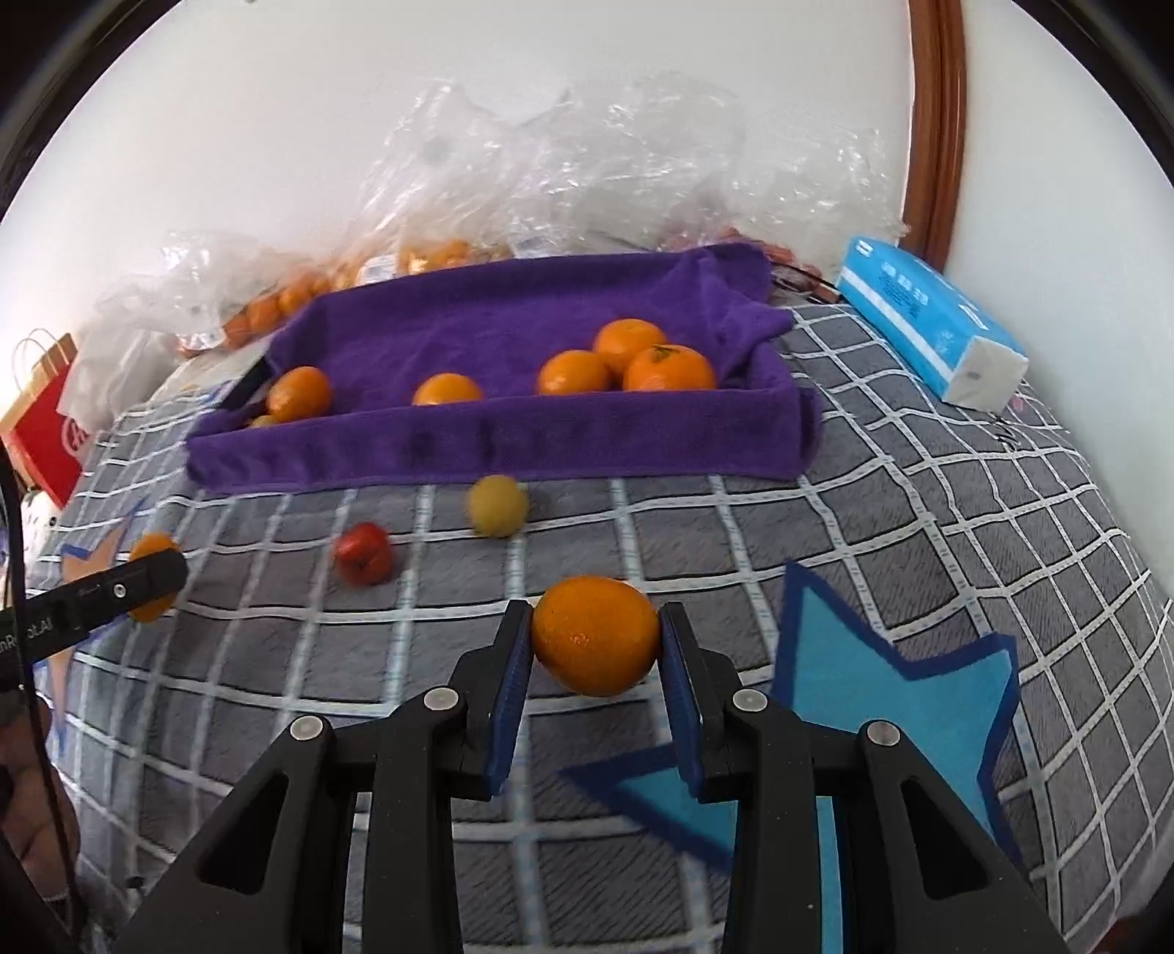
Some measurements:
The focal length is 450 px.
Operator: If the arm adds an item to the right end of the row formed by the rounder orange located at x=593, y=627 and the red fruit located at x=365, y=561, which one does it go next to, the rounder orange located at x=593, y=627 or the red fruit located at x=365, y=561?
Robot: the rounder orange
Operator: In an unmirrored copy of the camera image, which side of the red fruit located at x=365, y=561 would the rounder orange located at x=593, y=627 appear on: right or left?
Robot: right
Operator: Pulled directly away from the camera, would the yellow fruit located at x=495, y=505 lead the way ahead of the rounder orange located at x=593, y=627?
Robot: yes
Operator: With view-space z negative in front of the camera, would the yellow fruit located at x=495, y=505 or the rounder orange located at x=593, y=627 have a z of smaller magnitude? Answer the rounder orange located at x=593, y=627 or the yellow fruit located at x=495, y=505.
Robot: the rounder orange
